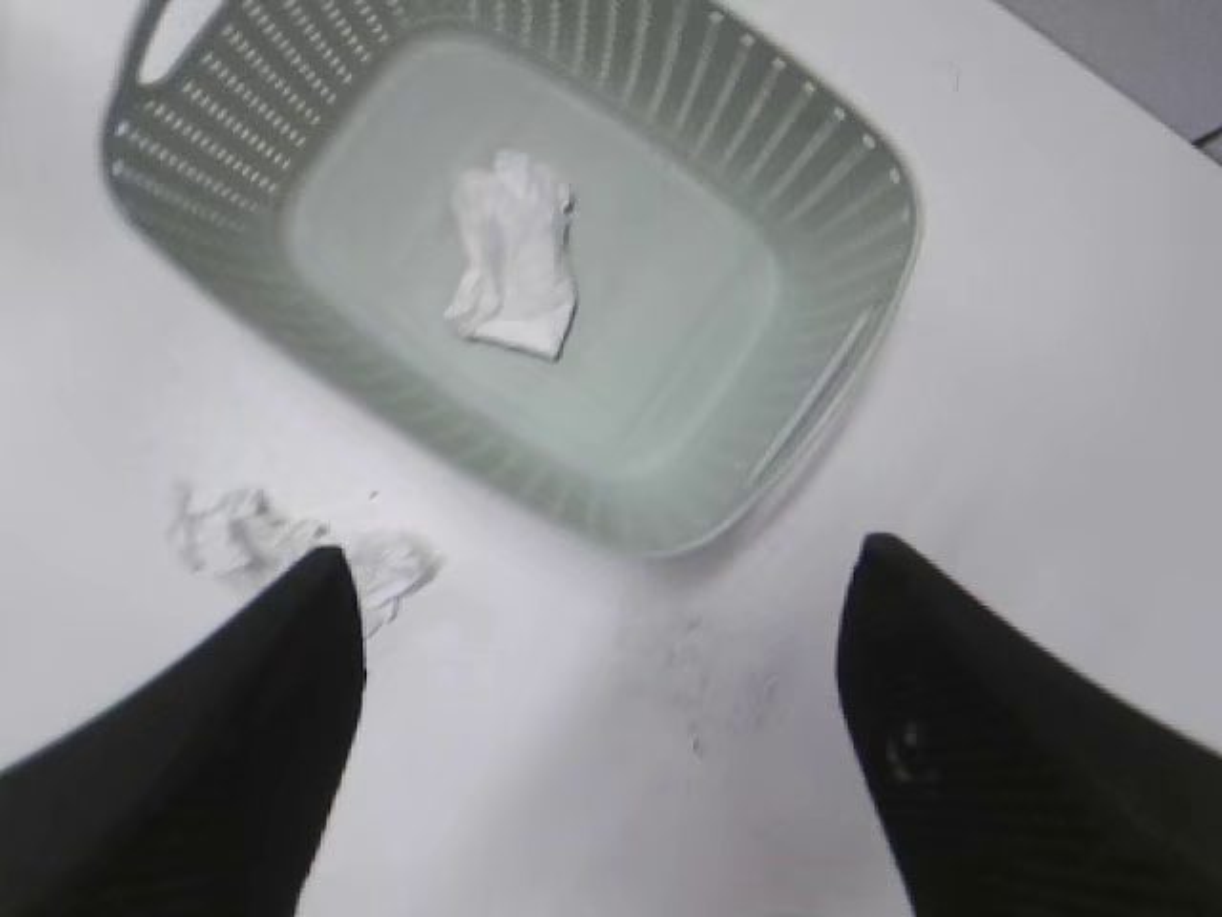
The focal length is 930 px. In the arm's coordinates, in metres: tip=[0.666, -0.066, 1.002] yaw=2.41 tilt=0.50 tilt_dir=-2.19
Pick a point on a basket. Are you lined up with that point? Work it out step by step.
Basket: pixel (291, 163)
Going straight down, the gripper lands at: (627, 554)
Gap right in the picture ≈ -0.114 m
Gap up in the picture ≈ 0.130 m
Picture right, in the arm's axes = (cos(yaw), sin(yaw)) = (cos(2.41), sin(2.41)) = (-0.744, 0.668)
Picture up, in the arm's axes = (-sin(yaw), cos(yaw)) = (-0.668, -0.744)
Move = gap right · picture right + gap up · picture up = -0.114 · (-0.744, 0.668) + 0.130 · (-0.668, -0.744) = (-0.002, -0.173) m
New position = tip + move = (0.666, -0.066) + (-0.002, -0.173) = (0.664, -0.239) m
Length of the move = √((-0.002)² + (-0.173)²) = 0.173 m
Lined up (within 0.02 m)? 0.173 ≥ 0.02, so no
